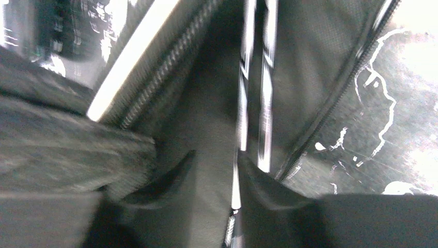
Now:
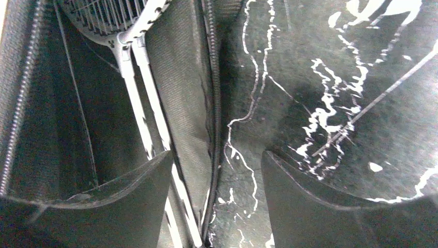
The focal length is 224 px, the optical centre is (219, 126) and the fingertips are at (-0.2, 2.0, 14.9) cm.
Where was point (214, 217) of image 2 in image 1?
[296, 168]
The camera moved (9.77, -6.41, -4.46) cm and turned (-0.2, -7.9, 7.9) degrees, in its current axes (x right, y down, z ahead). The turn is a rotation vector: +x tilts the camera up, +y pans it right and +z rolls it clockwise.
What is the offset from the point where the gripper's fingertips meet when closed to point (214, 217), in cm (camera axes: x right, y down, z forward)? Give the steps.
Match in image 1: (296, 168)
Lens distortion: small
Corrected for the turn = (296, 168) rotated by (0.2, 7.9, -7.9) degrees = (338, 156)
Shift in x = 338 - 214 = 124 px
Pixels from centre = 338 - 219 = 119 px
Depth = (focal length * move right - pixels from centre * move ahead) / shift = (224 * 9.77 - 119 * (-4.46)) / 124 = (2188.48 - (-530.74)) / 124 = 2719.22 / 124 = 21.9 cm
Right of the camera = (x - centre x) * depth / focal length = (214 - 219) * 21.9 / 224 = -0.5 cm
Down from the camera = (y - centre y) * depth / focal length = (217 - 126) * 21.9 / 224 = 8.9 cm
Offset = (right, down, depth) - fingertips = (-0.5, 8.9, 21.9) - (-0.2, 2.0, 14.9) = (-0.3, 6.9, 7.0) cm
Between the fingers? no
